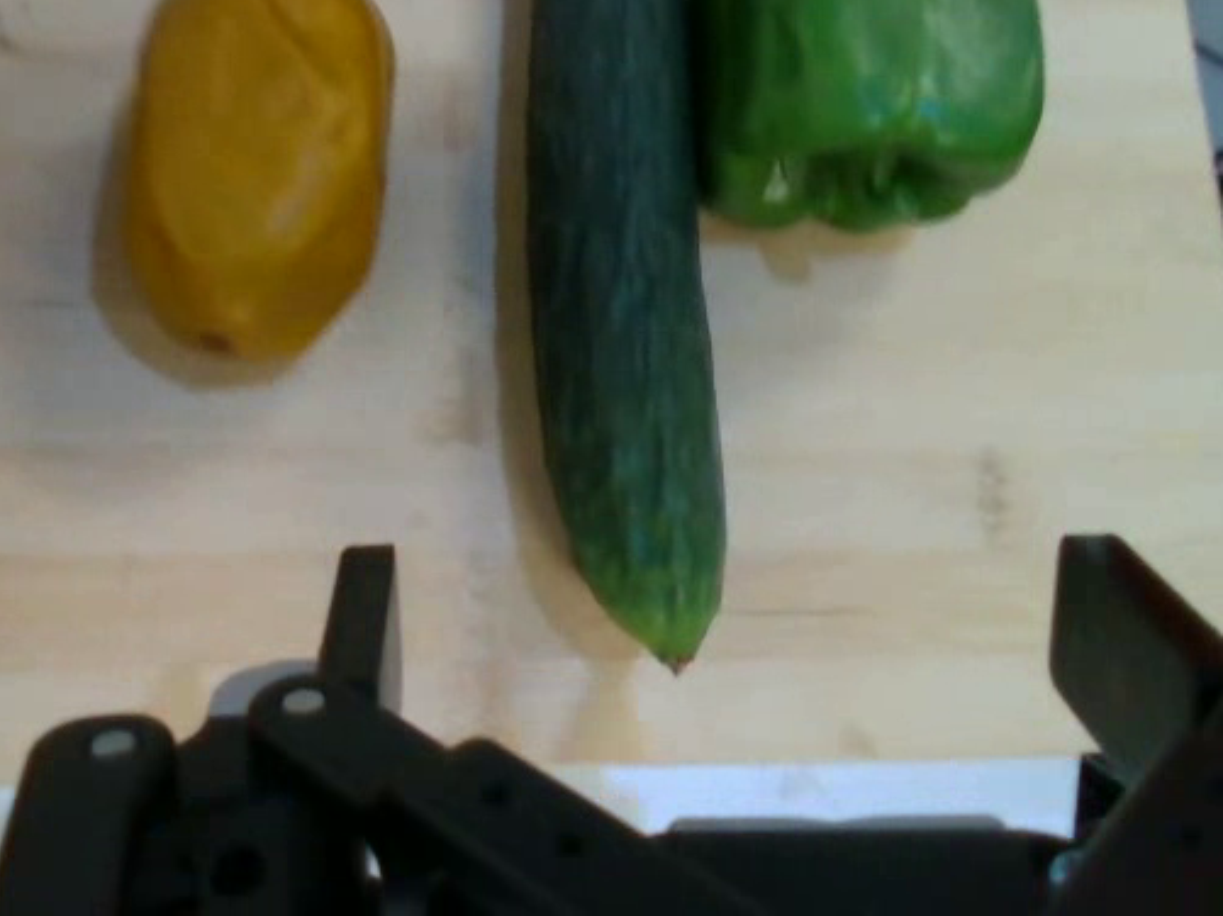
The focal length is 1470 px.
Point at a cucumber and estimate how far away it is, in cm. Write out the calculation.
Position in the image: (620, 325)
Edges: (527, 214), (695, 204)
Apparent size = √((695 − 527)² + (214 − 204)²) = 168 px
Real size ≈ 3.6 cm
Depth = focal length × real size ÷ apparent size = 1470 × 3.6 ÷ 168 = 31.5 cm
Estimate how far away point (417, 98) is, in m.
0.35
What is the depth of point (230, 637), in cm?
31.3
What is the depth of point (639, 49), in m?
0.32
